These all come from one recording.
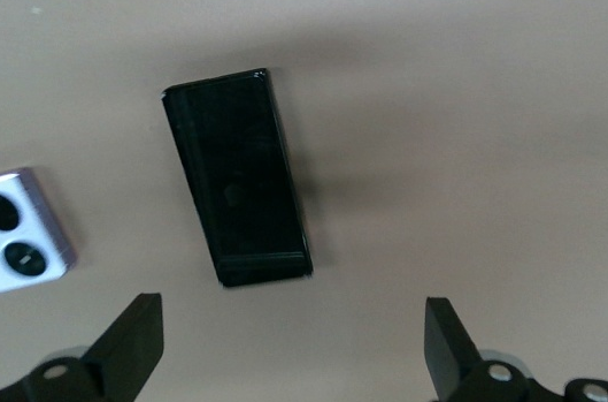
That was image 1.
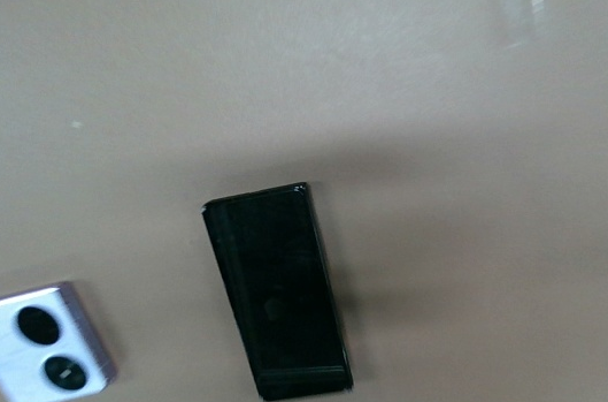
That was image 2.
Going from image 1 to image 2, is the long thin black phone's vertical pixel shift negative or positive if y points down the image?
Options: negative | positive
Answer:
positive
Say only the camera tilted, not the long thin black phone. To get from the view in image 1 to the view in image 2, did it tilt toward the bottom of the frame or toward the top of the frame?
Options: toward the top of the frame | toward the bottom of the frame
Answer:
toward the top of the frame
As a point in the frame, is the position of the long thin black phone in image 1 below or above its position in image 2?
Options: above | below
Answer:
above
